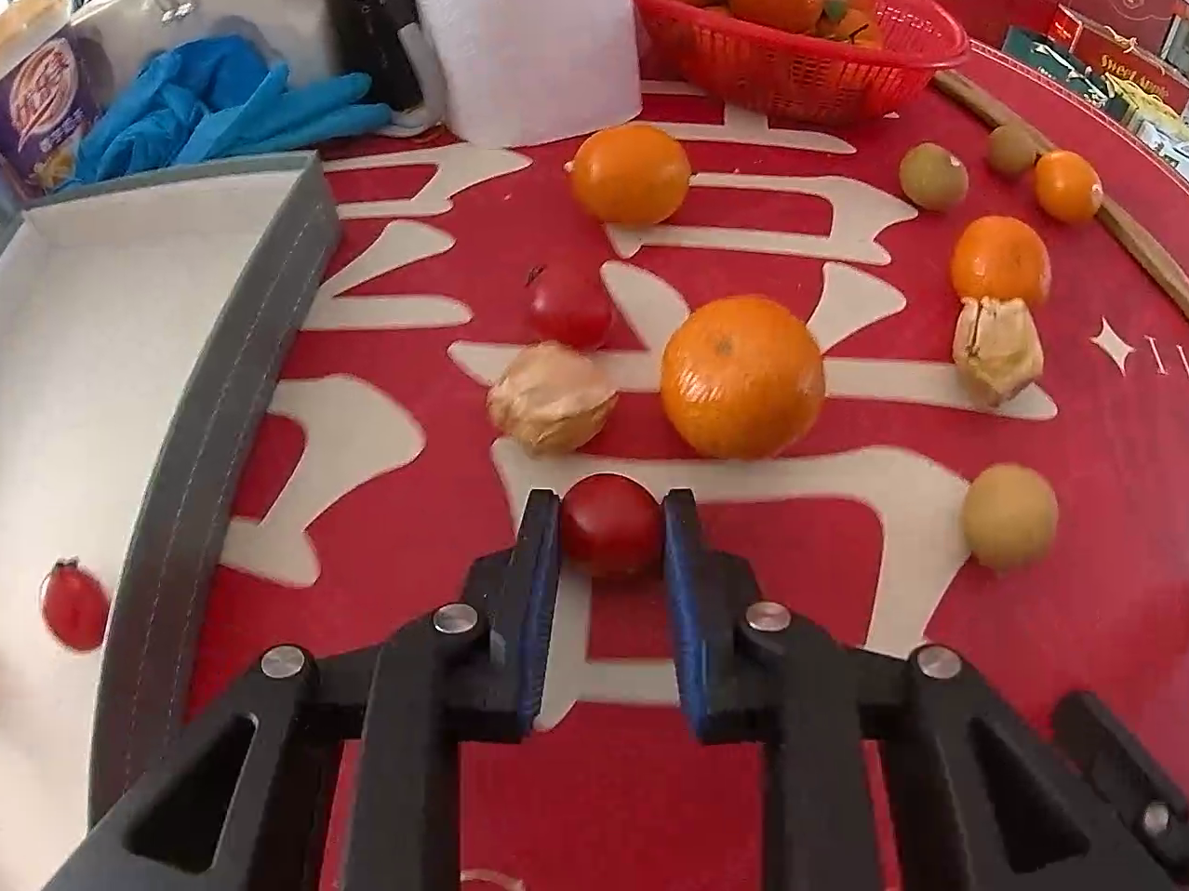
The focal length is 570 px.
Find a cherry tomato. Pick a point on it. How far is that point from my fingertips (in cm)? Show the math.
Where the fingertips would meet: at (606, 516), depth ≈ 13.1 cm
Cherry tomato: at (608, 524), depth ≈ 11.1 cm
Ahead = object depth - fingertip depth = 11.1 - 13.1 = -2.0 cm
Right of the fingertips ≈ 0.1 cm
Down from the fingertips ≈ -0.4 cm
Straight-line distance = √(ahead² + right² + down²) = √((-2.0)² + 0.1² + (-0.4)²) = 2.0 cm
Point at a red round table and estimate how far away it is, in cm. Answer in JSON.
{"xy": [714, 825], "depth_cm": 8.9}
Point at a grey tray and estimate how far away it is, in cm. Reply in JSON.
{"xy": [185, 494], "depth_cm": 11.0}
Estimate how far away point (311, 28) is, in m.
0.190
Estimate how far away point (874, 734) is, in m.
0.064
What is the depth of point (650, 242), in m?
0.180
